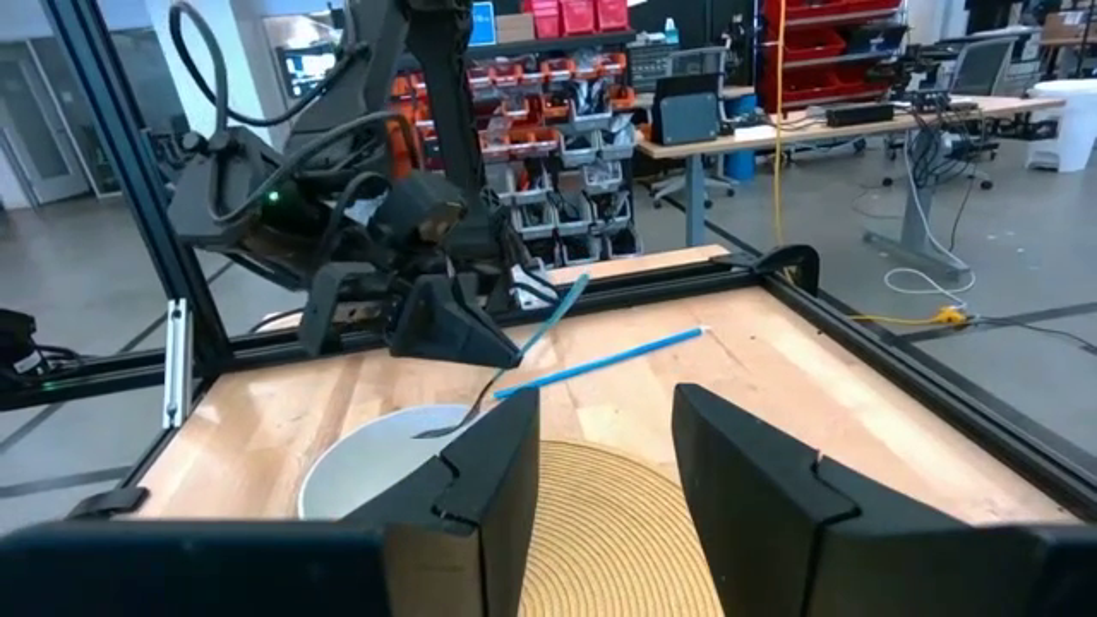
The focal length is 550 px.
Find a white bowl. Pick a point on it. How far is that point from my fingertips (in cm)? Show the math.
Where the fingertips would meet: pixel (605, 404), depth ≈ 10.9 cm
White bowl: pixel (371, 460), depth ≈ 42.8 cm
Forward = object depth − fingertip depth = 42.8 − 10.9 = 31.9 cm
Right of the fingertips ≈ -15.1 cm
Down from the fingertips ≈ 9.8 cm
Distance = √(forward² + right² + down²) = √(31.9² + (-15.1)² + 9.8²) = 36.6 cm
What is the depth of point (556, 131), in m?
2.152
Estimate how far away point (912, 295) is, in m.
2.440
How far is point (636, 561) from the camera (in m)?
0.373
